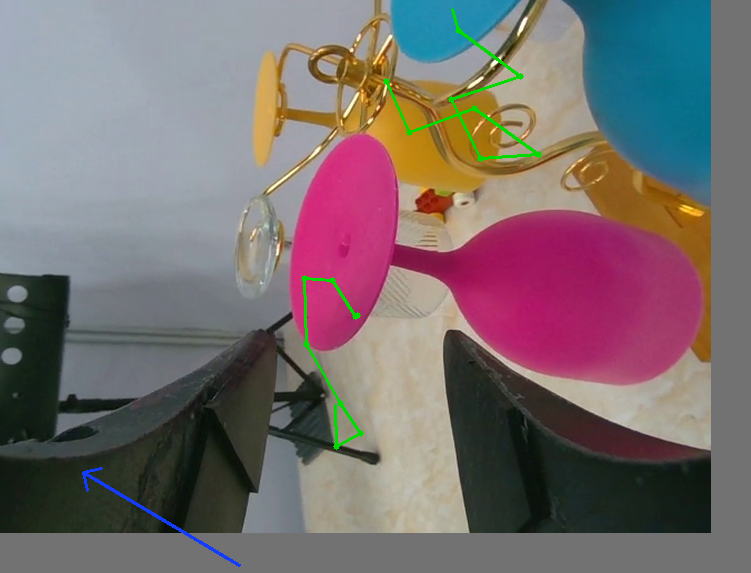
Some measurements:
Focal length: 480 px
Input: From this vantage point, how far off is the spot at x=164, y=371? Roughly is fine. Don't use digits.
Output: One hundred three centimetres.
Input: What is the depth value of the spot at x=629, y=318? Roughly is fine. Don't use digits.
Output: Nineteen centimetres.
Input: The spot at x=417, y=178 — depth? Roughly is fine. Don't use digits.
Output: Thirty-five centimetres.
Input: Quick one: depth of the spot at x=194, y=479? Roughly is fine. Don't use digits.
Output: Eight centimetres.
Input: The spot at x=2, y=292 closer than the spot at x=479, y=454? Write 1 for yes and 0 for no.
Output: 0
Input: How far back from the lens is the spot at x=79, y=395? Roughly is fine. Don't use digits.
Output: Ninety-three centimetres.
